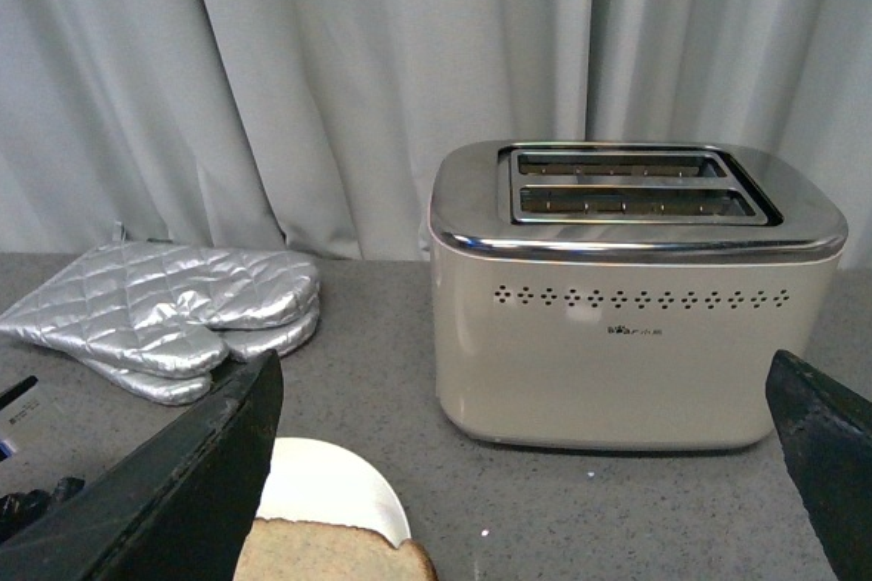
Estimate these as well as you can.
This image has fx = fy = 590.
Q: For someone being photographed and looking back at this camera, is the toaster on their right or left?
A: Left
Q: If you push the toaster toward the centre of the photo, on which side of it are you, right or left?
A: Right
